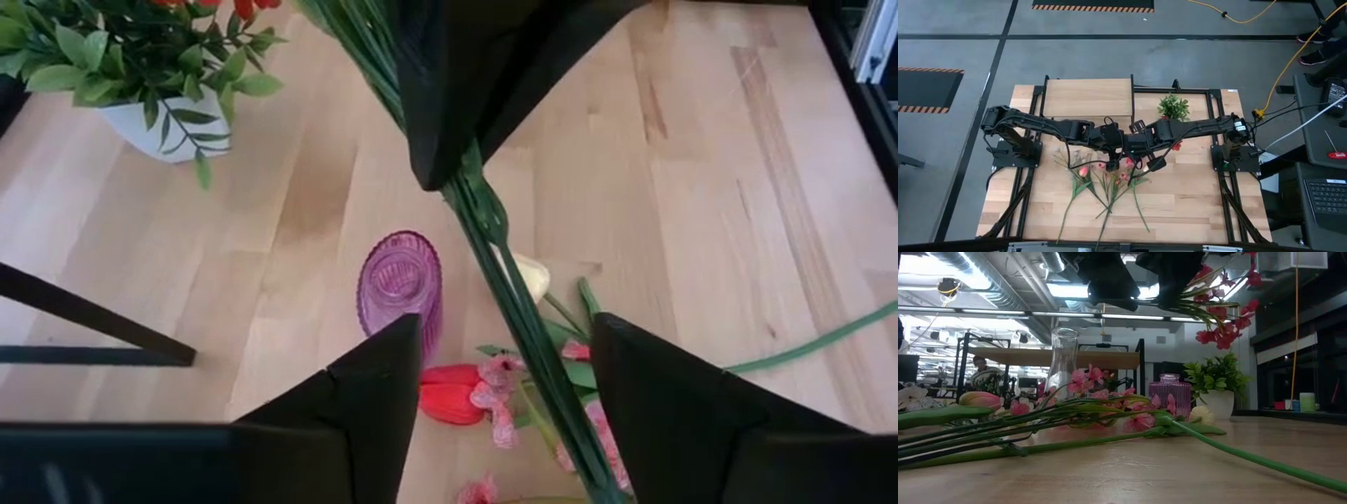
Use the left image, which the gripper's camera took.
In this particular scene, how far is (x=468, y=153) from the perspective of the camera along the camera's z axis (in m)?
0.12

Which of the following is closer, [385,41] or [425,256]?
[385,41]

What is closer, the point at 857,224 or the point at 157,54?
the point at 157,54

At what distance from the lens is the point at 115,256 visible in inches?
12.64

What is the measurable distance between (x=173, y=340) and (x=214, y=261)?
7.3cm

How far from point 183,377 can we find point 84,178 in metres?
0.19

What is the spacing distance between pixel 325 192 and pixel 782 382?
34.1 centimetres

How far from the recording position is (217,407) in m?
0.28

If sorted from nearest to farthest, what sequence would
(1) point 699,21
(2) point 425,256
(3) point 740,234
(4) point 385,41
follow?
(4) point 385,41, (2) point 425,256, (3) point 740,234, (1) point 699,21

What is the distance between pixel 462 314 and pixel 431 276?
0.07 m

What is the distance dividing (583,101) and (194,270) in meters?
0.34

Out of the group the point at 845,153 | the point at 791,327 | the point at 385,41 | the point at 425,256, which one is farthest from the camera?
the point at 845,153

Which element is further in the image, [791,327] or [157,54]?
[791,327]

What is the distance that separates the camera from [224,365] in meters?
0.29

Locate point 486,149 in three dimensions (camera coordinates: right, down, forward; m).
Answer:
(0.009, -0.028, 0.119)

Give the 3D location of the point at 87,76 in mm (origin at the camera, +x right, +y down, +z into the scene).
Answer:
(-204, -101, 251)

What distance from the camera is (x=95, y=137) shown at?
14.54 inches

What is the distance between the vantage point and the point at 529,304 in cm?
12.2

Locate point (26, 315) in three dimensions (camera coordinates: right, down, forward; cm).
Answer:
(-28.4, 3.9, 30.0)

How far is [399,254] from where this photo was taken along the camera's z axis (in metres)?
0.24

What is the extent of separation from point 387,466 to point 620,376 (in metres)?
0.05

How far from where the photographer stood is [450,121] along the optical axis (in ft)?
0.34

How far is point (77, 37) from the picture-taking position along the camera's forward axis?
246 mm
